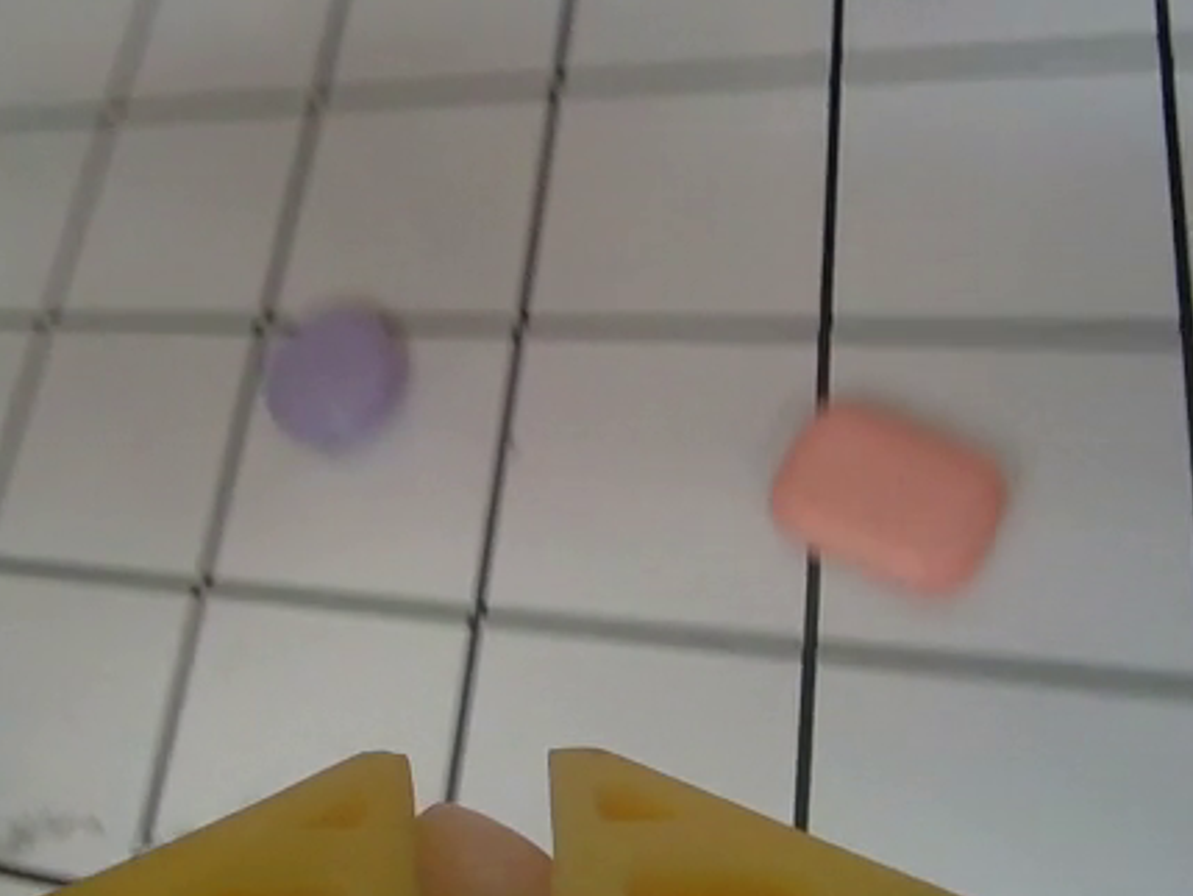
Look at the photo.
Question: Determine the physical width of the lilac case near (337, 371). Answer in centimetres. Tell me briefly.
Answer: It's about 5 cm across.

Question: How far off is the coral case near (894, 502) from whoever took this picture, in centimetres? Tell me briefly.
Answer: Estimated at 30 cm.

Question: From where this photo was taken, how far away is the white-tiled worktop near (1019, 65), in centimetres? Tell me briefly.
Answer: It's about 36 cm away.

Question: Say which is more distant from the camera: the lilac case near (337, 371) or the pale pink earbud near (476, 894). Tell me briefly.
Answer: The lilac case, I'd say.

